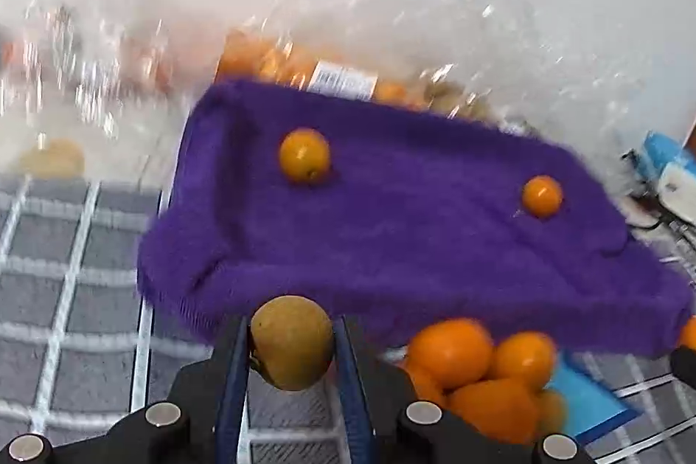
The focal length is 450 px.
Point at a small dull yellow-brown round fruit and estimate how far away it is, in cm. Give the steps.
Location: (291, 333)
Edges: (287, 296), (298, 390)
Apparent span = sqrt((298 - 287)^2 + (390 - 296)^2) = 95 px
True span: about 2.6 cm
Distance = focal length * true span / apparent span = 450 * 2.6 / 95 = 12.3 cm
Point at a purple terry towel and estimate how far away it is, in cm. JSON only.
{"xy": [414, 234], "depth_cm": 27.7}
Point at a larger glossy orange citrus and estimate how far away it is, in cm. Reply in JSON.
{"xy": [451, 350], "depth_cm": 17.9}
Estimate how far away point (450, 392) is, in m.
0.176
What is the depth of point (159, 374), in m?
0.175
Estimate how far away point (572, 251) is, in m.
0.300
